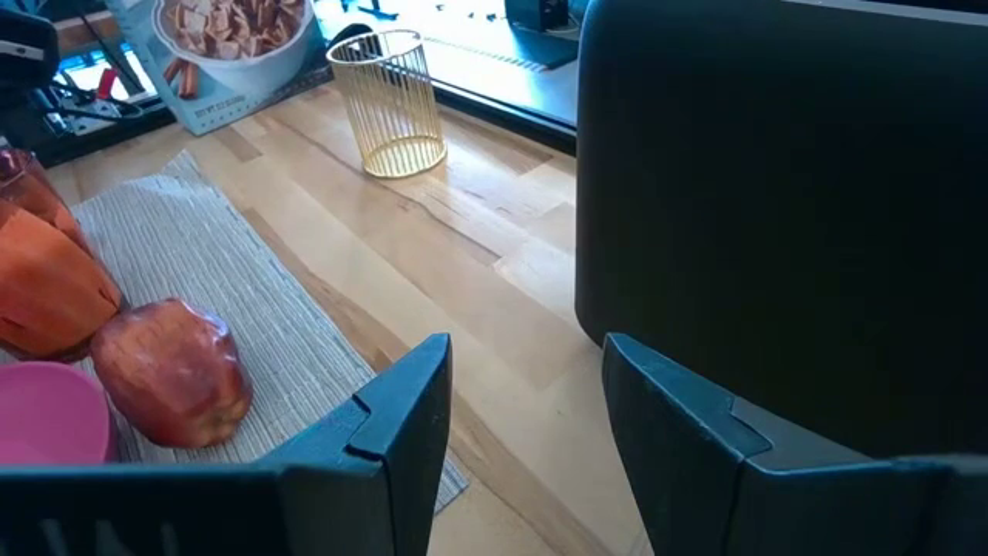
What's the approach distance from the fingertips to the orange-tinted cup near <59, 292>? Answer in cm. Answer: 18 centimetres from the fingertips.
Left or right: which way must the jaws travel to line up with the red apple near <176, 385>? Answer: I'm going with left.
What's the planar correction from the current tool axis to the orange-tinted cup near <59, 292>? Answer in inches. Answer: Shift 11 inches to the left and 2 inches down.
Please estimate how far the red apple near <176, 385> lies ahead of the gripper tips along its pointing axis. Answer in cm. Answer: About 10 centimetres.
